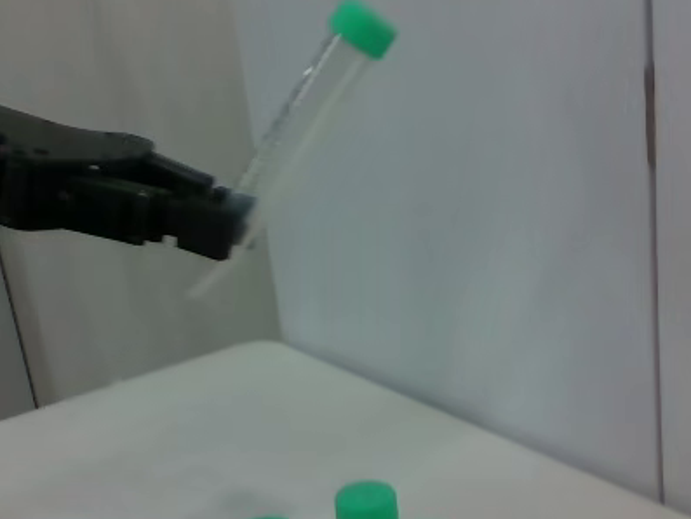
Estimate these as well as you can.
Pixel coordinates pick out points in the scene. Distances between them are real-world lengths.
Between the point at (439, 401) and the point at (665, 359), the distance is 20.2cm.
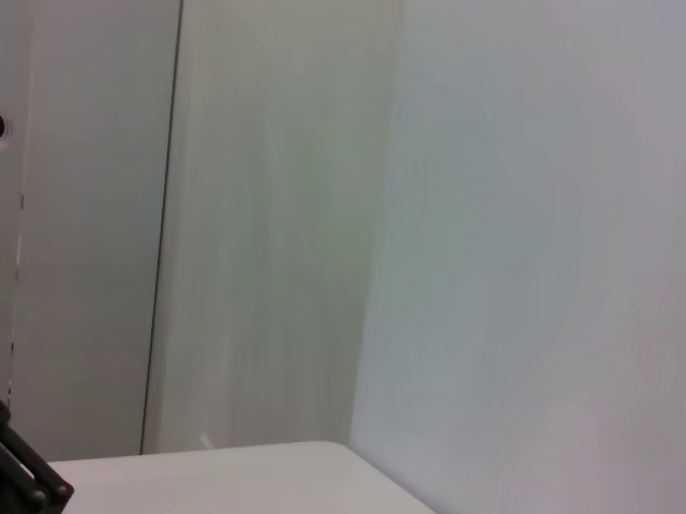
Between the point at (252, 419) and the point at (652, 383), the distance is 77.7cm.
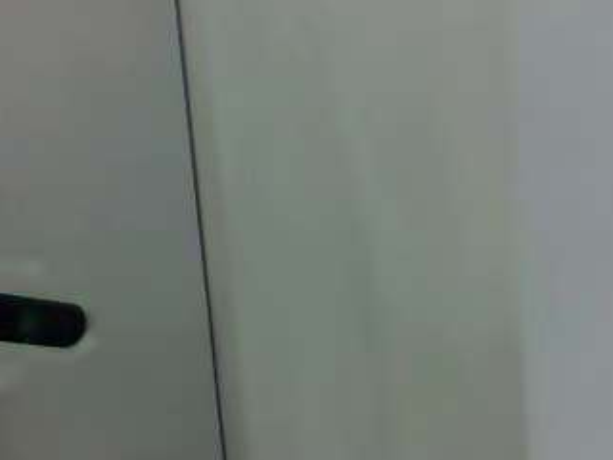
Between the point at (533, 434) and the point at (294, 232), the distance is 56.8cm.
